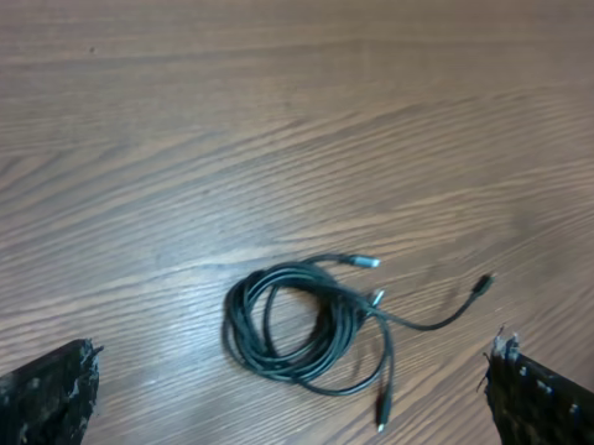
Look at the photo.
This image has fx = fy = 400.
Which is farther from the spot the photo was taken from, the point at (37, 38) or the point at (541, 101)?
=> The point at (541, 101)
From where this photo was taken, how far away is the point at (111, 144)?
=> 35.4 centimeters
what is distance of the point at (535, 305) to the camera
=> 46.3 centimeters
Checking: how far is the point at (468, 69) from my camera right now?
=> 55.6 centimeters
Quick check: how far is the point at (37, 38) from the point at (541, 101)?
=> 64.0 centimeters
What's the distance to the point at (430, 326) from the camera position?
=> 40.6 centimeters
So how far away from us is the point at (3, 414) in this picture?
=> 6.6 centimeters
